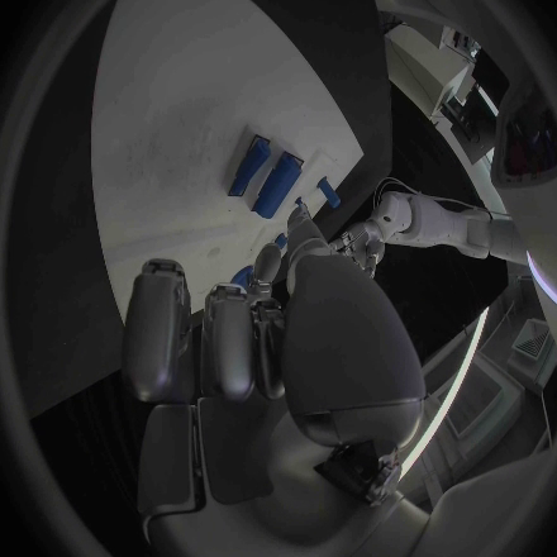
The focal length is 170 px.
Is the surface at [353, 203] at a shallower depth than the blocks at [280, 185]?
No
